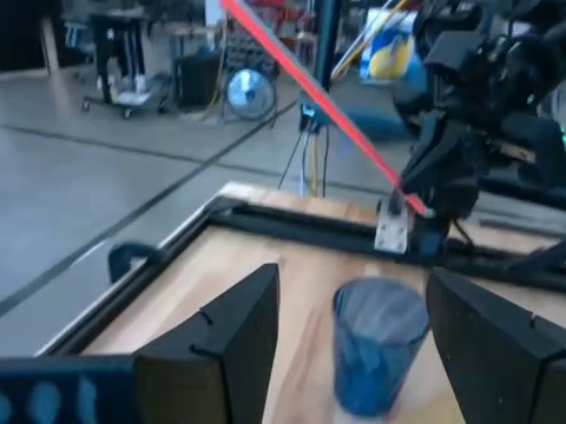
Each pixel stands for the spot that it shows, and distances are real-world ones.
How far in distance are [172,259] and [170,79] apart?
431.6 centimetres

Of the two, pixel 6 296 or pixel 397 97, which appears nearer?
pixel 397 97

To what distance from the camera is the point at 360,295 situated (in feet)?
1.20

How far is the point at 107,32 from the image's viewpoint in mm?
4323

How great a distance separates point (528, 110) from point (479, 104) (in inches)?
1.94

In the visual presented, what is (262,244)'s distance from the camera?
62.5 cm

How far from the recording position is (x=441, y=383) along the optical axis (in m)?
0.39

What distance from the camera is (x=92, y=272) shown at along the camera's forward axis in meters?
2.00

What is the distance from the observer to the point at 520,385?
0.198 feet

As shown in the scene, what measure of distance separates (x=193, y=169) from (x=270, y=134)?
1194mm

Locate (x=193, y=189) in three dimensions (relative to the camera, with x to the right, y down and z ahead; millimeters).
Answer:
(-636, -167, 2864)

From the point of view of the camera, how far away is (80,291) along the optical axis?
187.6 cm

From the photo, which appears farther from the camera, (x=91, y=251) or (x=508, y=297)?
(x=91, y=251)

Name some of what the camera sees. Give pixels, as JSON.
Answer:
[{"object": "cup", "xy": [379, 342]}]

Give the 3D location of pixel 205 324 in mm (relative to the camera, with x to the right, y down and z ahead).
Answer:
(-14, 20, 71)

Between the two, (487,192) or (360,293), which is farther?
(487,192)

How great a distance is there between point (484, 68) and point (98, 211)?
8.575ft

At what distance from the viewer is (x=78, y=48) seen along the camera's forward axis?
16.486 ft
